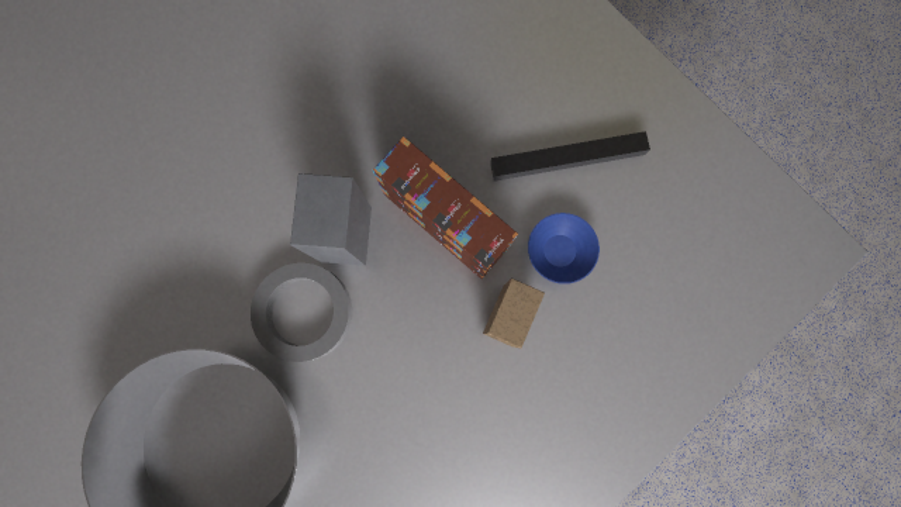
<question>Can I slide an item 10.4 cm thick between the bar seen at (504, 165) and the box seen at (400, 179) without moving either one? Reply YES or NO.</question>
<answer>NO</answer>
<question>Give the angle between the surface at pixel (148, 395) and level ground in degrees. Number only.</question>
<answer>77</answer>
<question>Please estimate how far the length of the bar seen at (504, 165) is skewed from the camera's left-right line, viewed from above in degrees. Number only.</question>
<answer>10</answer>
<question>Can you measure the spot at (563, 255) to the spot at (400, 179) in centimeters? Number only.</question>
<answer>21.9</answer>
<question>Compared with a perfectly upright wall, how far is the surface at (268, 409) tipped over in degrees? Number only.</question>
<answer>90</answer>
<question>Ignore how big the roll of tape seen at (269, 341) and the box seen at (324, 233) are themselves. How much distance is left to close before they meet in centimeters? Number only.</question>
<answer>0.6</answer>
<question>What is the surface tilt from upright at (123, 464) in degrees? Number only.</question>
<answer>13</answer>
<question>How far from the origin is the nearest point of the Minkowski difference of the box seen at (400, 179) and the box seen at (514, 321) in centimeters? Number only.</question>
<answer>2.4</answer>
